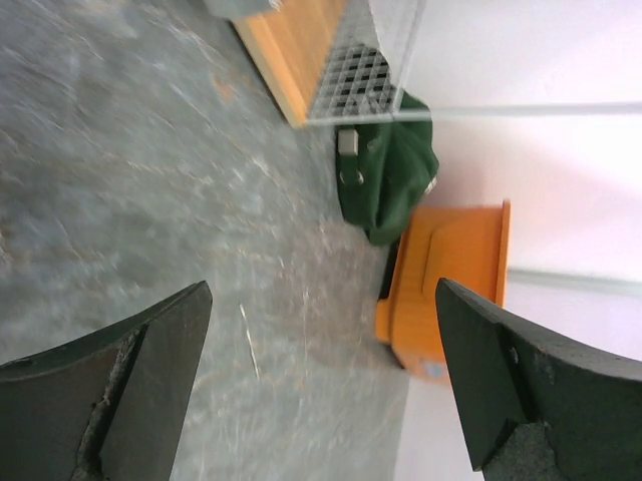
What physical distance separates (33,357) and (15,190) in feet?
0.272

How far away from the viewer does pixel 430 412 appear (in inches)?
35.30

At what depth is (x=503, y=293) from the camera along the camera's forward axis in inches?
20.04

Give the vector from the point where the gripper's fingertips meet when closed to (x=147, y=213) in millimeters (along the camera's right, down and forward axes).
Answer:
(-84, -32, 38)

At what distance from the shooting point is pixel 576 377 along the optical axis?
2.60 inches

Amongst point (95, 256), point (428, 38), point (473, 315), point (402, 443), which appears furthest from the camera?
point (402, 443)

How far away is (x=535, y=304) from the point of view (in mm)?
939

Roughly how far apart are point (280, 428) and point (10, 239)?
263 millimetres

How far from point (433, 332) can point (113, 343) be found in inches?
19.65

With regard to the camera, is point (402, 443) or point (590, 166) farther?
point (402, 443)

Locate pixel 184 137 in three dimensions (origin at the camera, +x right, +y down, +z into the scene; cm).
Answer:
(-7.5, -5.5, 20.4)

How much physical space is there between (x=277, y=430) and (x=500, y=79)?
479 mm

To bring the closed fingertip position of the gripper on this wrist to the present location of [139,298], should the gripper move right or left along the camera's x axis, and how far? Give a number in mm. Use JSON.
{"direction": "left", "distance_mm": 88}

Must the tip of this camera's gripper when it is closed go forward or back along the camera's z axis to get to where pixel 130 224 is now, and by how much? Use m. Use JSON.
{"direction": "forward", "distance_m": 0.030}

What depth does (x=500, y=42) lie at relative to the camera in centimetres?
45.0

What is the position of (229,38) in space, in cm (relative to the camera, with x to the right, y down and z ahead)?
(-5.7, -12.0, 22.9)

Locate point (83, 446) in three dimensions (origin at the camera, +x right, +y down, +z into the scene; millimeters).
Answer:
(-46, 38, 73)

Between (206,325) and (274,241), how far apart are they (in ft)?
0.508

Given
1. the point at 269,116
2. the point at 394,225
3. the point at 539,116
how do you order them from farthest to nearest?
the point at 539,116 → the point at 394,225 → the point at 269,116

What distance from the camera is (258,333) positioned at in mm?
287

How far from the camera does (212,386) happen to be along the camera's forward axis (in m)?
0.243

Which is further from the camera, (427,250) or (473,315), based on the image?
(427,250)

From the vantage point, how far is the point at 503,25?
43.1cm

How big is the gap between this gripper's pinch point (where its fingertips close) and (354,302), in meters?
0.342

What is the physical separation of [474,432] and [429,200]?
0.712 metres

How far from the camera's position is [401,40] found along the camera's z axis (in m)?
0.478
